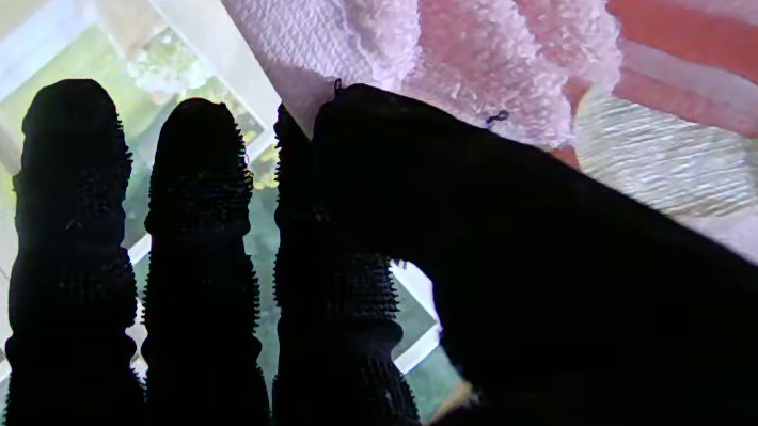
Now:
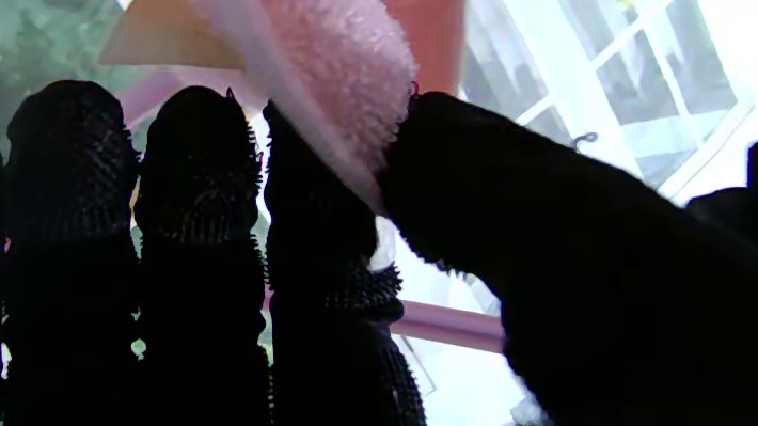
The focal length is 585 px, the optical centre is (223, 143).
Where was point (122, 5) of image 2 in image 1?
hidden
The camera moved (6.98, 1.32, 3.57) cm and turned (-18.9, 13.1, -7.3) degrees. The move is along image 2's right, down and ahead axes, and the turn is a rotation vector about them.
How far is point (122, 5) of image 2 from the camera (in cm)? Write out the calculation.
Same point in image 1: hidden, so can't triangulate
Estimated depth ≈ 47.5 cm
